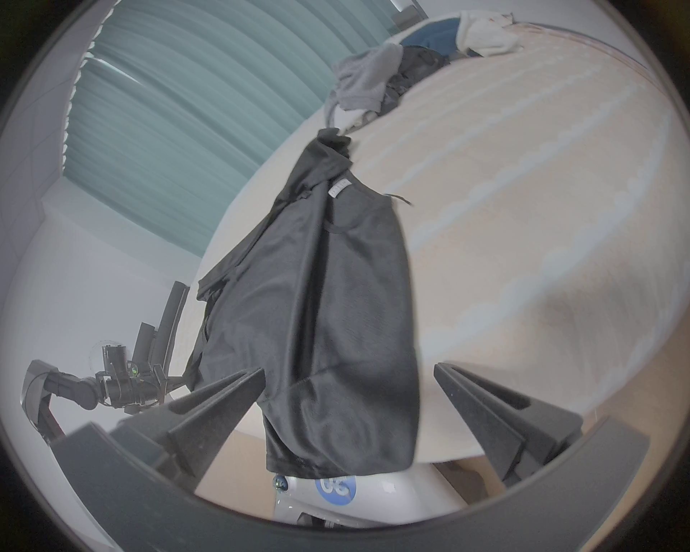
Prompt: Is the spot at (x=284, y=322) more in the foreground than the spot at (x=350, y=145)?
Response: Yes.

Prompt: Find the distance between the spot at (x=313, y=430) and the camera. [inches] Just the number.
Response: 4.7

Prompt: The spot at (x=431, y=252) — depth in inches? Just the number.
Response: 4.9

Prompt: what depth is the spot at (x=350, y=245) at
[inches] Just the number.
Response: 7.0

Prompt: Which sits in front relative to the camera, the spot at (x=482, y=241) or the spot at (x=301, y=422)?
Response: spot at (x=482, y=241)

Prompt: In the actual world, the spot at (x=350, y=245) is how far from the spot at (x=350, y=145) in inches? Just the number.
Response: 9.3

